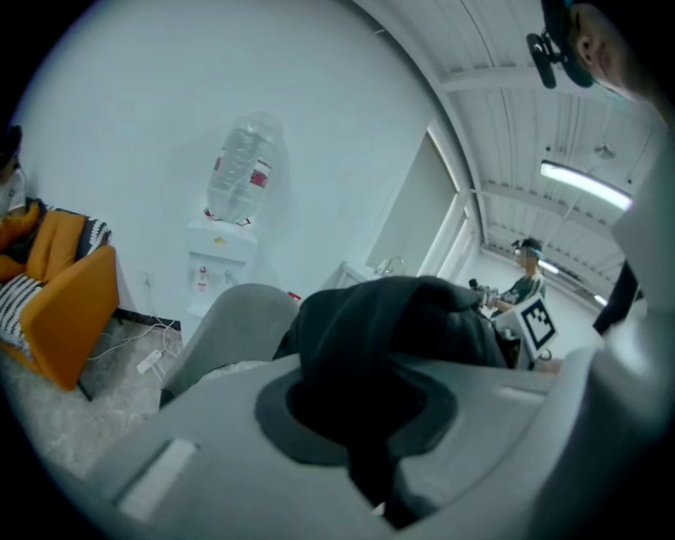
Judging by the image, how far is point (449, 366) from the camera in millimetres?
62

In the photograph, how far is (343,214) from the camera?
1.233 metres

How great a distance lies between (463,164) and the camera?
208.5 cm

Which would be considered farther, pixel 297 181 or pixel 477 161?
pixel 477 161

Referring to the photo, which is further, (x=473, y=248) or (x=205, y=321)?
(x=473, y=248)

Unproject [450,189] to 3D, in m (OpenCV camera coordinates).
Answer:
(2.023, -1.505, 2.476)

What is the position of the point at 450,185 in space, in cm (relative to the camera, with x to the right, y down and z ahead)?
(199.8, -156.5, 242.5)

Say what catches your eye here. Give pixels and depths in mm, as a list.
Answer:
- chair (227, 328): 423 mm

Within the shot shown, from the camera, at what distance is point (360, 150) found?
42.13 inches

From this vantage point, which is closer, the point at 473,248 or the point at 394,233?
the point at 394,233

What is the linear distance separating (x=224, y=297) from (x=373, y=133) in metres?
1.500

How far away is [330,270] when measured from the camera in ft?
4.544

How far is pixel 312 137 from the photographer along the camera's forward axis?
0.844m

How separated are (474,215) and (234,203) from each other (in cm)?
470.3

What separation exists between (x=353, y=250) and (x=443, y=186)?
2.158 metres

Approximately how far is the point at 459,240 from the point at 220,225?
478.1 cm

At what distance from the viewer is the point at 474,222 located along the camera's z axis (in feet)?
11.408

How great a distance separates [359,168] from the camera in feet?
3.731
